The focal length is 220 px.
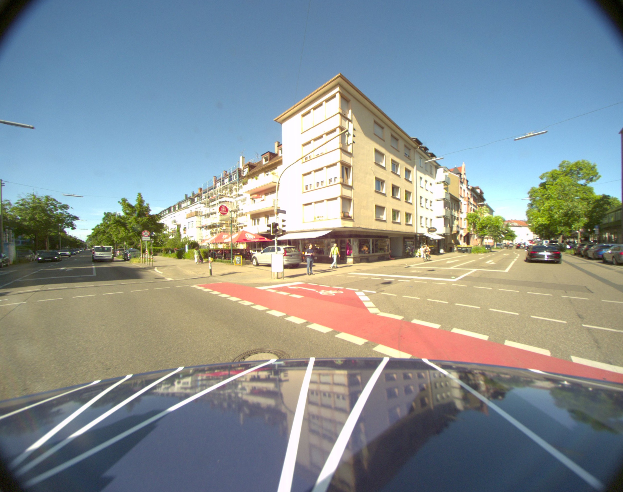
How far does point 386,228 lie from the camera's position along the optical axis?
899 inches

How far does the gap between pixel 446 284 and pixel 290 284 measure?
675cm

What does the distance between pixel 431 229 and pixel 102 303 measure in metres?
35.0

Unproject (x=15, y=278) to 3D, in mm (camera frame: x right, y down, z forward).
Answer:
(-17585, 1780, 12964)

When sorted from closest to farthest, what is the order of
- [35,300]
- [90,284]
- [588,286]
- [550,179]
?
[35,300], [588,286], [90,284], [550,179]

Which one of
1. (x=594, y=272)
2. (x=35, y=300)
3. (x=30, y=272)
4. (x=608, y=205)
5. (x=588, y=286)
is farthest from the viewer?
(x=608, y=205)

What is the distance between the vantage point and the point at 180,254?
27942 millimetres

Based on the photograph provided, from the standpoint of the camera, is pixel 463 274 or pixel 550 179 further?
pixel 550 179

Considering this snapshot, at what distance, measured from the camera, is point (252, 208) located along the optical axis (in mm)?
27788

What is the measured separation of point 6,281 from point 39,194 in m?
39.8

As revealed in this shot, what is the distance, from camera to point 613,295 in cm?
704

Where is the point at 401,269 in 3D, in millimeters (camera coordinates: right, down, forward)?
(6242, 1464, 15292)

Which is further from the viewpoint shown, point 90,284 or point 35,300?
point 90,284

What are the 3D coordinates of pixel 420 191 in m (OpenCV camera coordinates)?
(14.88, -7.78, 30.14)

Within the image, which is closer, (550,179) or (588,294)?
(588,294)

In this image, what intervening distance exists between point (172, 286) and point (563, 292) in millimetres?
15204

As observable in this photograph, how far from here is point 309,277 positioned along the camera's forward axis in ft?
39.0

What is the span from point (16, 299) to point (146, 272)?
8490 millimetres

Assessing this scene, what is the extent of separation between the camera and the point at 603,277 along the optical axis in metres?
10.7

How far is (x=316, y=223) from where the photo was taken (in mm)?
17797

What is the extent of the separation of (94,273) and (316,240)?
619 inches

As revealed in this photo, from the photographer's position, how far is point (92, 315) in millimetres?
5476

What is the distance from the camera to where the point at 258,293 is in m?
7.97
